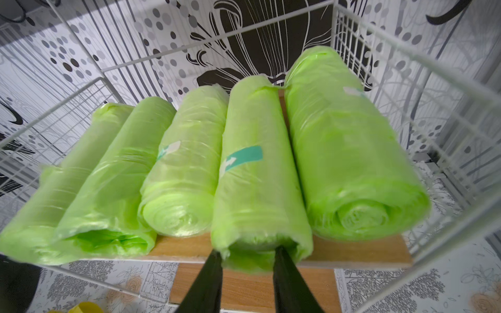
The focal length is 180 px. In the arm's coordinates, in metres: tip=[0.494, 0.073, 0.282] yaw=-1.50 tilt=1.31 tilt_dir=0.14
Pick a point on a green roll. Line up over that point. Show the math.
Green roll: pixel (254, 173)
Going straight down, the gripper lands at: (249, 256)
Offset right in the picture ≈ 0.011 m
Offset up in the picture ≈ 0.020 m
Picture right, in the arm's axes = (cos(yaw), sin(yaw)) = (cos(-1.50), sin(-1.50)) = (0.071, -0.997)
Picture up, in the arm's axes = (-sin(yaw), cos(yaw)) = (0.997, 0.071)
Move = offset right × picture right + offset up × picture up = 0.011 × (0.071, -0.997) + 0.020 × (0.997, 0.071) = (0.021, -0.010) m
New position = tip + move = (0.494, 0.073) + (0.021, -0.010) = (0.515, 0.063) m
Distance to move = √(0.021² + (-0.010)²) = 0.023 m
Already lined up (within 0.02 m)? 0.023 ≥ 0.02, so no
